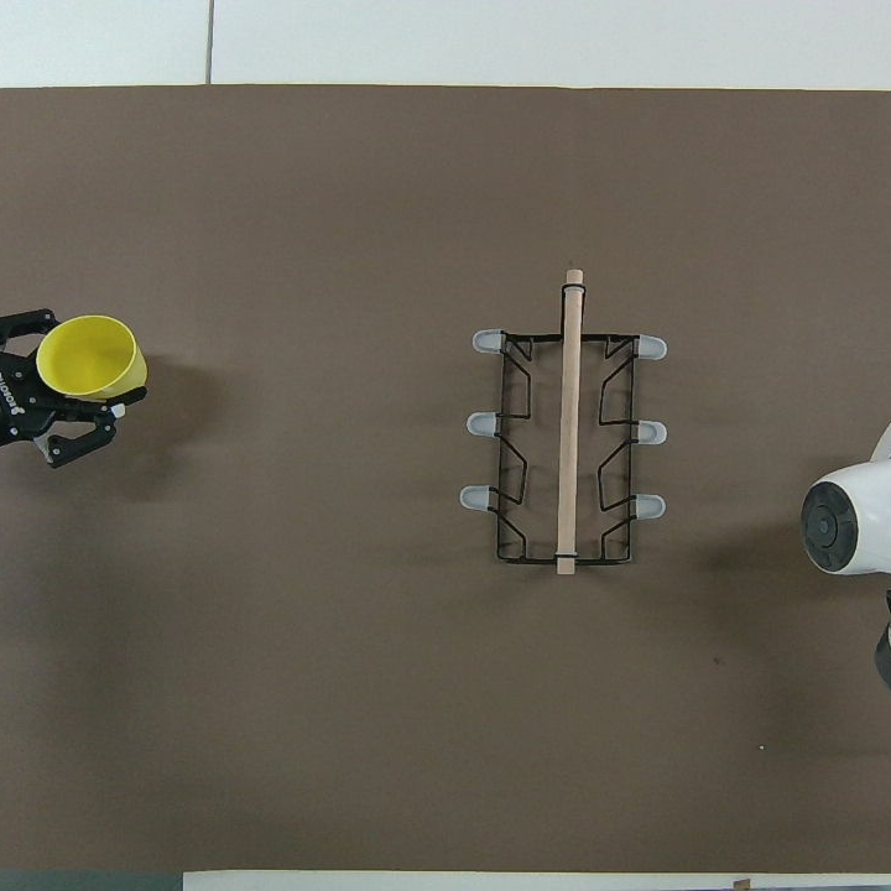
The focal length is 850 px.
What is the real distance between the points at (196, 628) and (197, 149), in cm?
49.3
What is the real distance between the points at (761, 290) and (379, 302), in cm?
39.7
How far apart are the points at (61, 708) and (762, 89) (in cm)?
94.4
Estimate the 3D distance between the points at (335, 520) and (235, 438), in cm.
13.1
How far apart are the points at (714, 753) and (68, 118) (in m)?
0.930
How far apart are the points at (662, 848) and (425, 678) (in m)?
0.280
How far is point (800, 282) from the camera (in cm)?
87.9
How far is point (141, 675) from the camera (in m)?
0.823
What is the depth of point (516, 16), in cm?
91.6
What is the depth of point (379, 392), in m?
0.867
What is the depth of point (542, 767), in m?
0.820
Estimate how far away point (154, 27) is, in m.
0.911
